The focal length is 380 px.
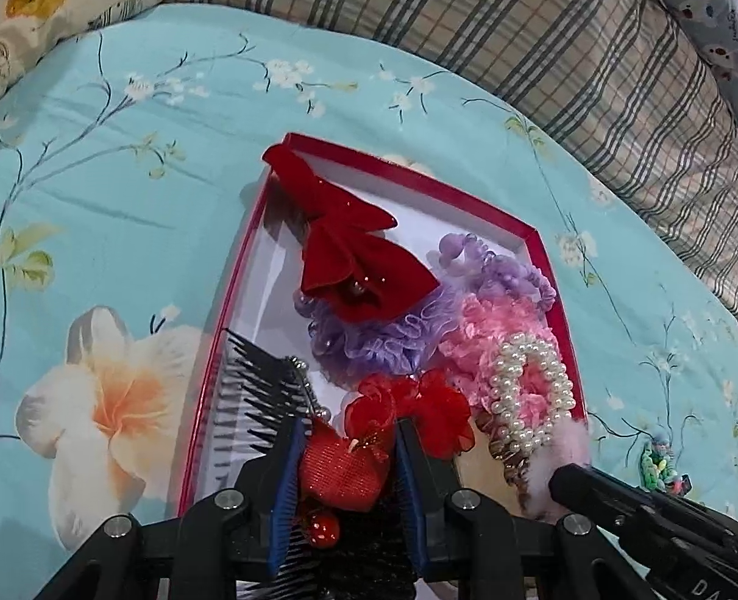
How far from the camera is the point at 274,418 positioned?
13.8 cm

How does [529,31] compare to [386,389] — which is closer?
[386,389]

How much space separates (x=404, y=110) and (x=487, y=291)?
206 mm

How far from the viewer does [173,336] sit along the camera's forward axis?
0.157 metres

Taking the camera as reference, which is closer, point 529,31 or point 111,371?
point 111,371

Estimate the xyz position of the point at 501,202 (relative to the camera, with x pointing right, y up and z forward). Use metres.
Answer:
(0.121, 0.090, 0.322)

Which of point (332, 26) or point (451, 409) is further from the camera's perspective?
point (332, 26)

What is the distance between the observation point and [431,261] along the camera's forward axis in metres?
0.249

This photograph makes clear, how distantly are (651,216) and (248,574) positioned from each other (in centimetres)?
66.0

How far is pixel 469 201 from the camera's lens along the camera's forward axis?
27.2 centimetres

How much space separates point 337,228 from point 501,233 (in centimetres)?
16.7

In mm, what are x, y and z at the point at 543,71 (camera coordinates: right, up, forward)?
(208, 271, 350)

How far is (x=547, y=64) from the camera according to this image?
34.2 cm

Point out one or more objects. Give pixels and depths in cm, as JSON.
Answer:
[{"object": "red clip", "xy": [342, 475], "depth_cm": 10.0}, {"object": "black comb", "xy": [257, 396], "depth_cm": 14.3}, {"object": "box", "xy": [430, 213], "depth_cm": 27.5}, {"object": "bed", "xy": [77, 188], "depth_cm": 17.3}]

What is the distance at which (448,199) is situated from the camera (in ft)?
0.884

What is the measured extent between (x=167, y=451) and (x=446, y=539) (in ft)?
0.377

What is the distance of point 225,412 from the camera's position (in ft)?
0.466

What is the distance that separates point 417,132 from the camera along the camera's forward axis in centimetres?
31.2
